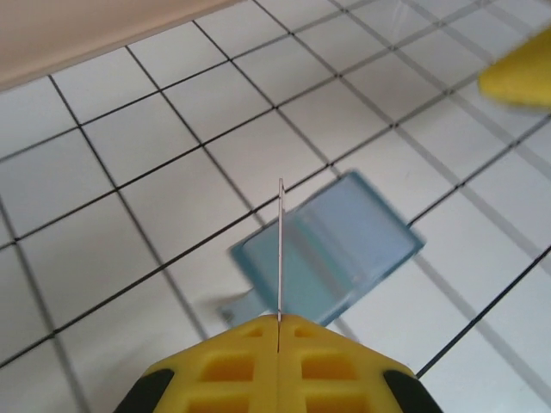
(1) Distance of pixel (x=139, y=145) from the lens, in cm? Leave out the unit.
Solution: 36.9
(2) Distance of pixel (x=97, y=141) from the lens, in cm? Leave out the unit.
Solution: 37.0
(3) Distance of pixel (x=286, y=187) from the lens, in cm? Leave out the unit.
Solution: 35.3
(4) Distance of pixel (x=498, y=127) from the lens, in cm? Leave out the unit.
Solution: 40.4
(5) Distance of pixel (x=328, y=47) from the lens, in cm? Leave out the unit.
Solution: 45.8
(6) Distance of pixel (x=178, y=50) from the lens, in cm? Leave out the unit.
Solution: 44.3
